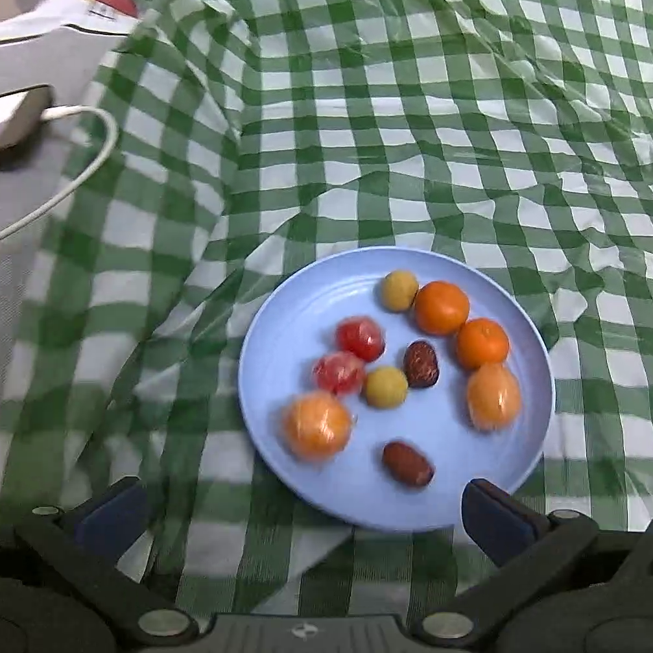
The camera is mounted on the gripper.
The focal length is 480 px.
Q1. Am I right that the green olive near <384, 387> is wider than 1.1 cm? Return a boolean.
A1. true

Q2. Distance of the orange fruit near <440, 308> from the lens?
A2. Roughly 31 cm from the viewpoint.

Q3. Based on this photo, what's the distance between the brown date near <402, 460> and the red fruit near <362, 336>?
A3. Estimated: 8 cm.

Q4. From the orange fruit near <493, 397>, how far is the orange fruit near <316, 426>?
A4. It's about 11 cm.

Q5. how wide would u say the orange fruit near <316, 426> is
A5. Around 4 cm, I'd say.

